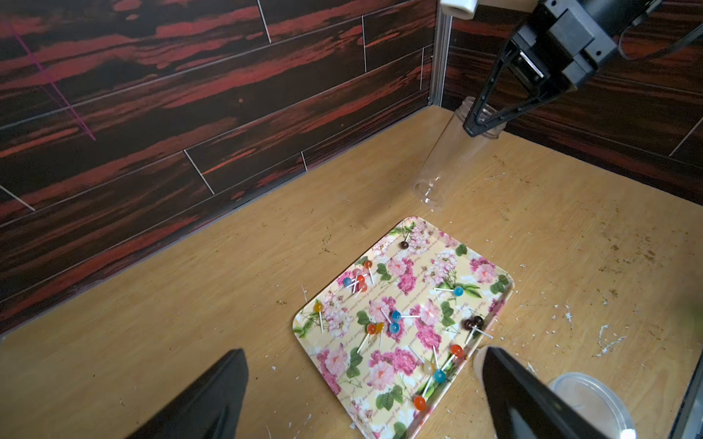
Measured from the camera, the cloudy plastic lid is 0.205 metres away.
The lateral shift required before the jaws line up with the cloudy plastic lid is 0.191 metres to the right.
